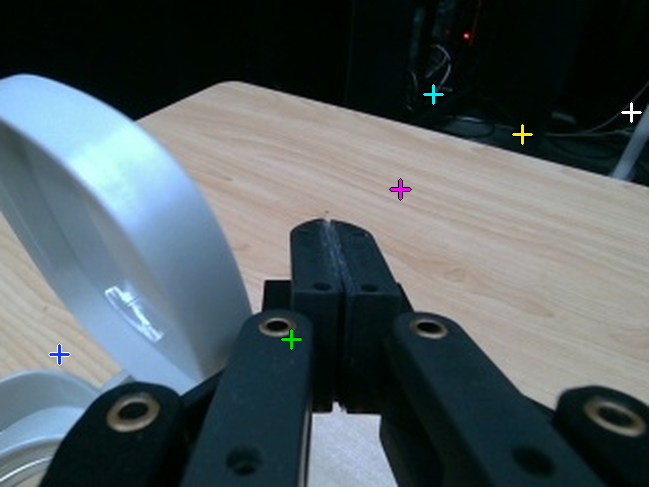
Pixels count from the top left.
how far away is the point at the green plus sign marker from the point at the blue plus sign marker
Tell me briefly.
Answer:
23 cm
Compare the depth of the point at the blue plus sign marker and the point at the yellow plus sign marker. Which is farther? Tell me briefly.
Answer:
It would be the point at the yellow plus sign marker.
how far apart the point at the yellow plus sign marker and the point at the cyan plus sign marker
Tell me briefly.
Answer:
Straight line: 34 cm.
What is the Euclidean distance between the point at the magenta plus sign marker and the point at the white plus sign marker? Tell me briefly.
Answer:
Estimated: 137 cm.
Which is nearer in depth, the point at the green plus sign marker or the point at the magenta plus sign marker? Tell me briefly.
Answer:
The point at the green plus sign marker is closer.
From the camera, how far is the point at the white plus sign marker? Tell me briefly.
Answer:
Its depth is about 138 cm.
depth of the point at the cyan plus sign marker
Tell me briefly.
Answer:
Around 164 cm.
